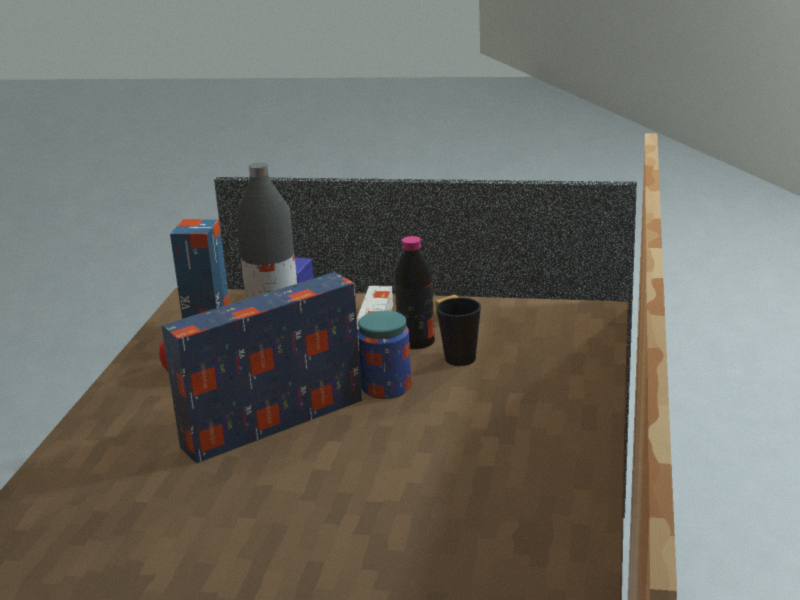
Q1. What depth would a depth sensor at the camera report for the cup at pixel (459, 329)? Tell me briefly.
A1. Maybe 1.83m.

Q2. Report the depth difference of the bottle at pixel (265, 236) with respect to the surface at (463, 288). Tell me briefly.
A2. About -0.57m.

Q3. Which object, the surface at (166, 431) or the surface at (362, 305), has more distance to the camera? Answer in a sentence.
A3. It's the surface at (362, 305).

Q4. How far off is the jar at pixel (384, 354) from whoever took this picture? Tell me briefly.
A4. 1.75m or so.

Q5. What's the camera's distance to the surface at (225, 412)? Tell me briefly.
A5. Close to 1.65m.

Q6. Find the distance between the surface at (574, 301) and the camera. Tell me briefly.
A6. Estimated at 2.07m.

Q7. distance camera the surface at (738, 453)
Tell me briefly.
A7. Roughly 2.82m.

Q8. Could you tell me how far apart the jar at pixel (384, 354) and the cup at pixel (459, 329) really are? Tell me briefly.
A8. 0.15m or so.

